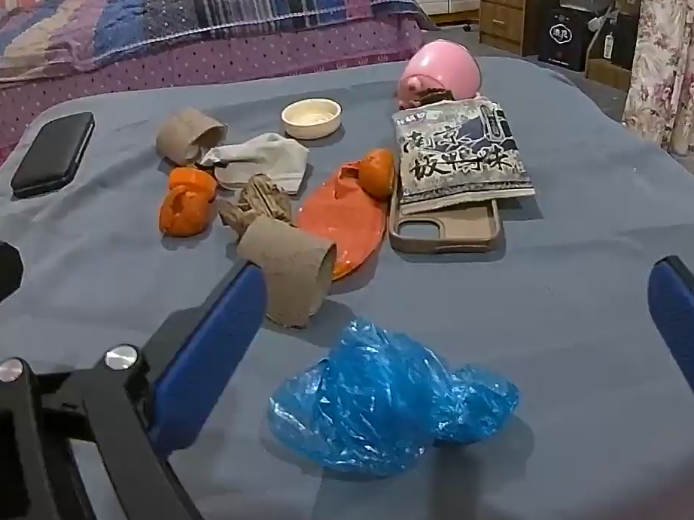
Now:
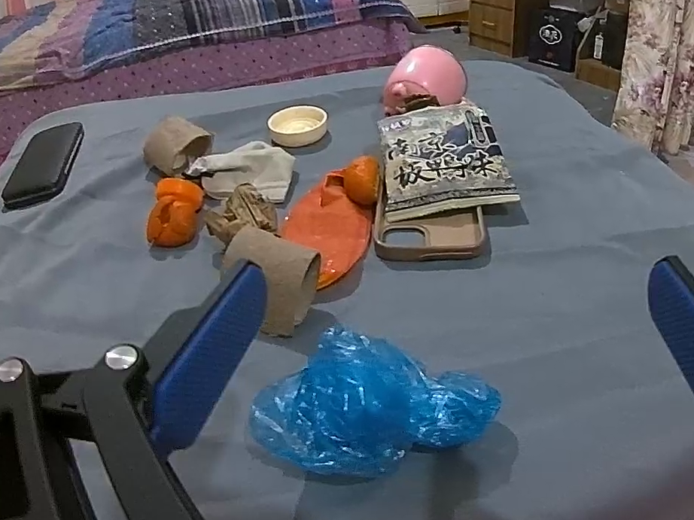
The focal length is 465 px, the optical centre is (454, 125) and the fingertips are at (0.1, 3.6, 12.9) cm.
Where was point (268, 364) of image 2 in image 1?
[283, 358]
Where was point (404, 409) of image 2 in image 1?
[427, 407]
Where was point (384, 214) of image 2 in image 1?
[399, 207]
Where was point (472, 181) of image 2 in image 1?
[487, 175]
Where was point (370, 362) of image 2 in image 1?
[395, 360]
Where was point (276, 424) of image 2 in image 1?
[297, 420]
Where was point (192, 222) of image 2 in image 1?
[205, 212]
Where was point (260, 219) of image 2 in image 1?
[275, 209]
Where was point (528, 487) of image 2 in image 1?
[539, 483]
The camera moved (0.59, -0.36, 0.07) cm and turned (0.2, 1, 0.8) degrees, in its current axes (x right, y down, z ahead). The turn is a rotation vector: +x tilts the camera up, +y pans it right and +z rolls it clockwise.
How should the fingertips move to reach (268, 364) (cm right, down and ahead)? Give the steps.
Match in image 1: (283, 358)
Lens distortion: too large to triangulate
Estimated depth ≈ 20.9 cm
Right of the camera ≈ -9.9 cm
Down from the camera ≈ 12.8 cm
From the fingertips = (right, down, depth) - fingertips = (-9.9, 12.8, 20.9) - (0.1, 3.6, 12.9) = (-10.0, 9.2, 8.0) cm
Between the fingers? no
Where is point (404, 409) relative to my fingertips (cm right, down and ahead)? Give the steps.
Match in image 1: (427, 407)
Lens distortion: too large to triangulate
Estimated depth ≈ 14.6 cm
Right of the camera ≈ -1.8 cm
Down from the camera ≈ 10.4 cm
From the fingertips = (right, down, depth) - fingertips = (-1.8, 10.4, 14.6) - (0.1, 3.6, 12.9) = (-1.9, 6.8, 1.7) cm
Between the fingers? no
